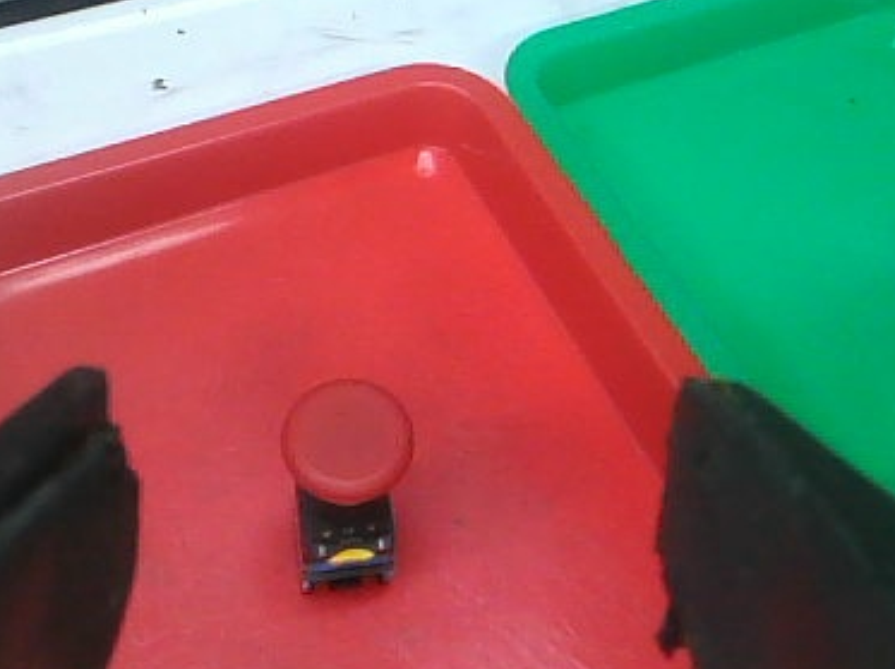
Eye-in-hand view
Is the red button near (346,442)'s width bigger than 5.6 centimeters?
No
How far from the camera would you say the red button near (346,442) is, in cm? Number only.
33.7
